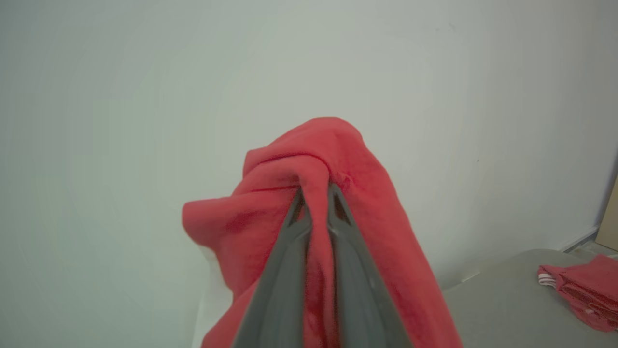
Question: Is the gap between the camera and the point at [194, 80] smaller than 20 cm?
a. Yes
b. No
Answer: b

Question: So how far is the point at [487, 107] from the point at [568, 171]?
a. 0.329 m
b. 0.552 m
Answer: b

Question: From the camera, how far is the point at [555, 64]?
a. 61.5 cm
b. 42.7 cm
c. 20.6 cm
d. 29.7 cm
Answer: a

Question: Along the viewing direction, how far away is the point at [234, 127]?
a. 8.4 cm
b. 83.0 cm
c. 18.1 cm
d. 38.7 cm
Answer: d

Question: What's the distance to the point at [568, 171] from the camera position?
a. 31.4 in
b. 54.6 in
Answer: a

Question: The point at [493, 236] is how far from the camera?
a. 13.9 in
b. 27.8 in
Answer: b

